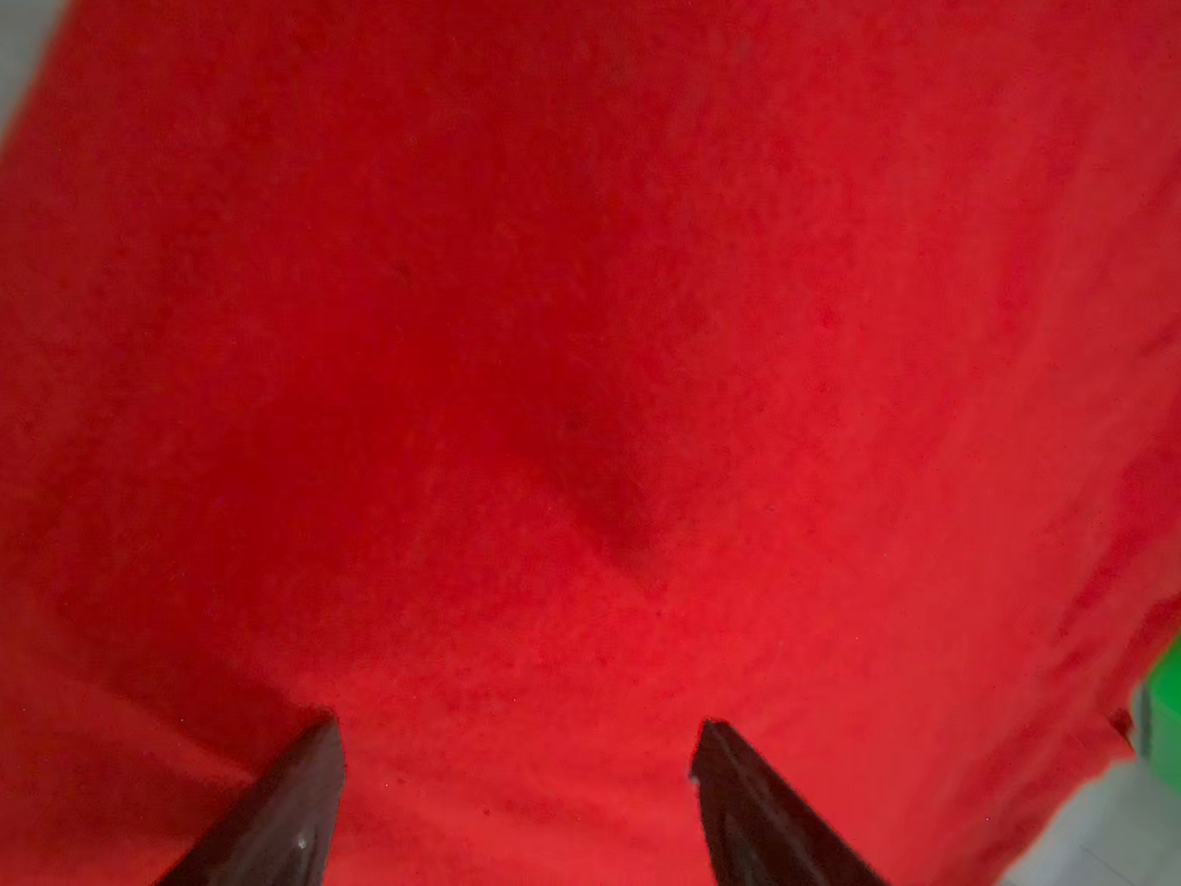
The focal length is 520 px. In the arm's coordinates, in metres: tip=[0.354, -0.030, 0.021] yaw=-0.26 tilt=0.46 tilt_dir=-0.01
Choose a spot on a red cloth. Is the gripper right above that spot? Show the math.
Red cloth: pixel (537, 364)
Where the gripper would land: (487, 685)
Gap right in the image ≈ 0.010 m
Gap up in the image ≈ 0.062 m
Image right, in the arm's axes = (cos(yaw), sin(yaw)) = (cos(-0.26), sin(-0.26)) = (0.966, -0.257)
Image up, in the arm's axes = (-sin(yaw), cos(yaw)) = (0.257, 0.966)
Move = gap right · image right + gap up · image up = 0.010 · (0.966, -0.257) + 0.062 · (0.257, 0.966) = (0.026, 0.057) m
Target = tip + move = (0.354, -0.030) + (0.026, 0.057) = (0.380, 0.027) m
Distance to move = √(0.026² + 0.057²) = 0.063 m
Lined up (within 0.02 m)? 0.063 ≥ 0.02, so no
